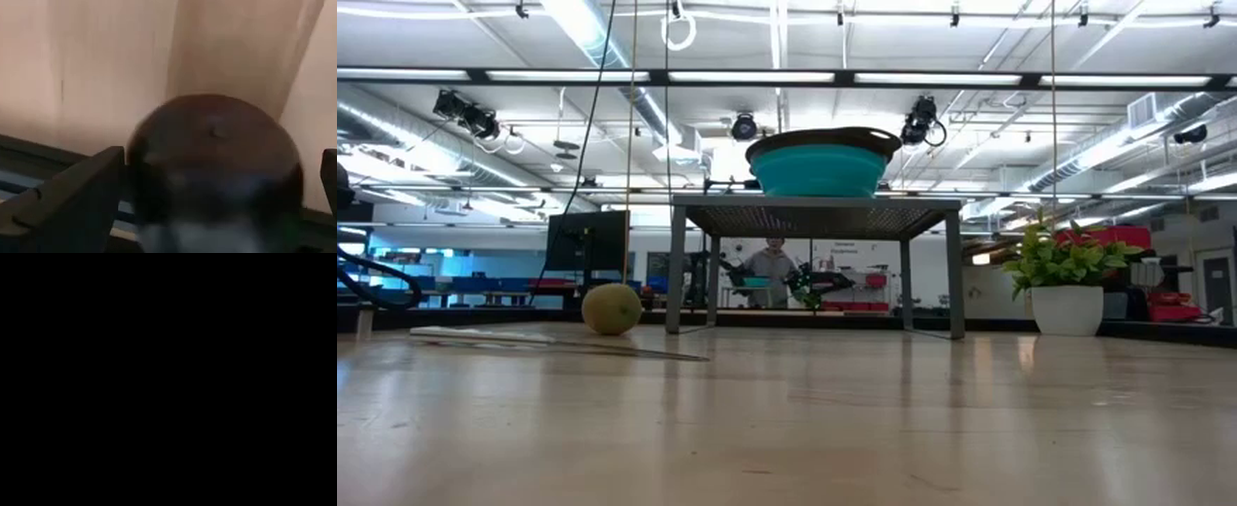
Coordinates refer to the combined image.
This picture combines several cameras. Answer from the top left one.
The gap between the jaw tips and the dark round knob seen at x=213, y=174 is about 0.014m.
